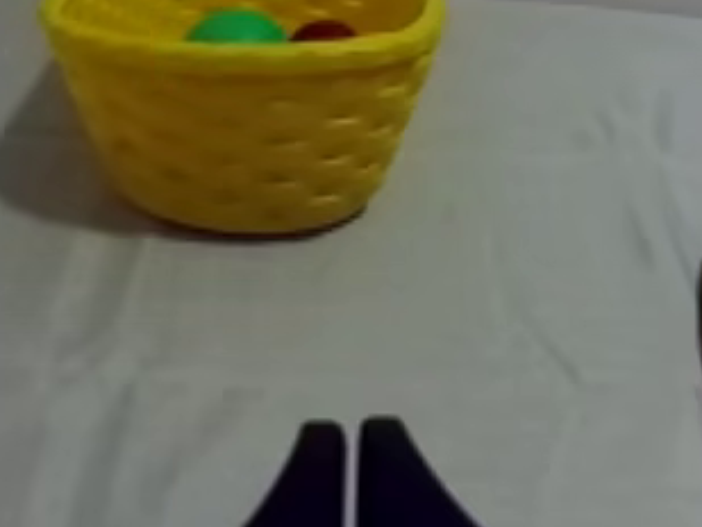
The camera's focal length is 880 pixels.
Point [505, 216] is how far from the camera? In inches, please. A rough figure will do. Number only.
18
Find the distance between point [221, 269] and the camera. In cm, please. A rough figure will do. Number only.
42
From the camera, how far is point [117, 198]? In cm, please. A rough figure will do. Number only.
46
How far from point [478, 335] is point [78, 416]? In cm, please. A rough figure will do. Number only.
17
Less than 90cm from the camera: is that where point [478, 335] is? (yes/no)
yes
